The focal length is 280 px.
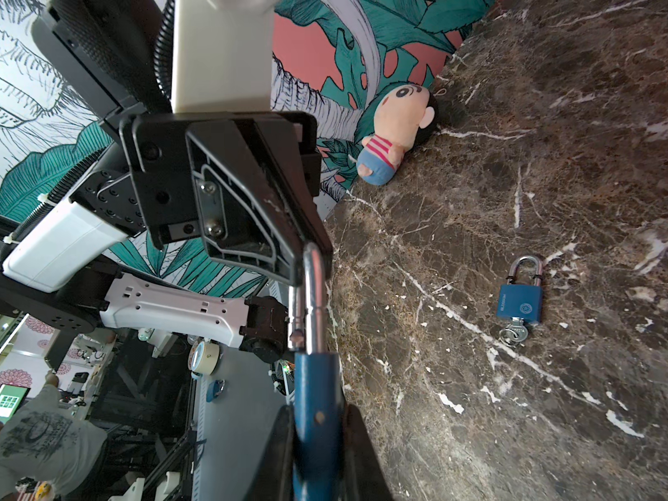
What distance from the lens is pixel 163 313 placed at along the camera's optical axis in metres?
0.385

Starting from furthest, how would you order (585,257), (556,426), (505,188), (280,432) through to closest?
(505,188) > (585,257) > (556,426) > (280,432)

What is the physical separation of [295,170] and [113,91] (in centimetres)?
14.4

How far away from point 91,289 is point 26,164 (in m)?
0.363

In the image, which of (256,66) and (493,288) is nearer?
(256,66)

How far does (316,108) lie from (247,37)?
1.739 ft

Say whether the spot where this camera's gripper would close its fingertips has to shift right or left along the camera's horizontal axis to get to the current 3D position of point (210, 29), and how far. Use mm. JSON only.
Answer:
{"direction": "left", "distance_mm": 44}

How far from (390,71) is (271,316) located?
54.3 cm

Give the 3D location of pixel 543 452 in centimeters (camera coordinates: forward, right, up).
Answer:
(25.5, 18.3, -16.6)

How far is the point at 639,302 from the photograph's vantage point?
0.839ft

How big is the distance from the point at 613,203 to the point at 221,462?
756 mm

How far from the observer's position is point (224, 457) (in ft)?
1.897

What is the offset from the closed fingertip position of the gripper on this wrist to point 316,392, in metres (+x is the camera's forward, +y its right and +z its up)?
(-0.017, 0.003, 0.017)

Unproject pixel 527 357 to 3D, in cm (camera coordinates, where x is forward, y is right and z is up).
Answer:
(29.3, 19.2, -10.1)

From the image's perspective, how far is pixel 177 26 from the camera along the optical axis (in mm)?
113

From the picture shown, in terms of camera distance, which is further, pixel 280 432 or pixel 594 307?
pixel 594 307

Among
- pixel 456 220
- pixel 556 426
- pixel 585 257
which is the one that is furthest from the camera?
pixel 456 220

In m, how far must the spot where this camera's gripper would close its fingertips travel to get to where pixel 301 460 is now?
0.024

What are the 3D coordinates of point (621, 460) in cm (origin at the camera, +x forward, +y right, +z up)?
(22.4, 21.7, -14.9)

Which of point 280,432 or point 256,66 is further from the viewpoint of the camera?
point 256,66

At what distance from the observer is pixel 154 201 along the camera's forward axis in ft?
0.442

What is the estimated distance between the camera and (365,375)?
42.1cm

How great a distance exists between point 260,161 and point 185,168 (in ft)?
0.123

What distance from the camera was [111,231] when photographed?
0.241m

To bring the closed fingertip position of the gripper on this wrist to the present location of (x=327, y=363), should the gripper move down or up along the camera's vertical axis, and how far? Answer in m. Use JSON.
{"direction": "up", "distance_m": 0.023}

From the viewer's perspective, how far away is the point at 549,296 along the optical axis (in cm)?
30.3

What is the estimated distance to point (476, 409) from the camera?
30.4 centimetres
